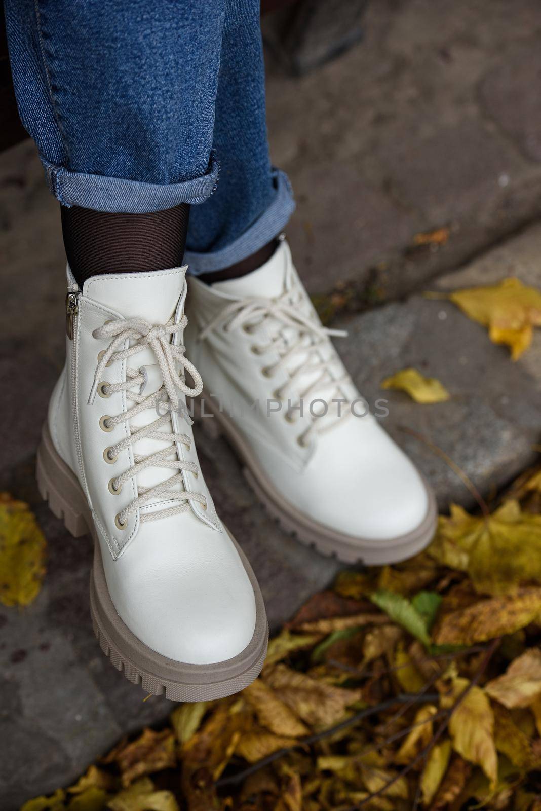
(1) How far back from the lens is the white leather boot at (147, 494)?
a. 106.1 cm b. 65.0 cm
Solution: b
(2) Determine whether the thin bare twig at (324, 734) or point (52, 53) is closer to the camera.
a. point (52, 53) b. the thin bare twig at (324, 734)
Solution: a
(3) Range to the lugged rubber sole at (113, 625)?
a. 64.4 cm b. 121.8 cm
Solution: a
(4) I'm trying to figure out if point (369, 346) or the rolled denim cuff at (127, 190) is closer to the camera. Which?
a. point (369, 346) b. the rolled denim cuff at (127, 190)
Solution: b
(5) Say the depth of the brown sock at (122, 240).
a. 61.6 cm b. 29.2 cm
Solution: a
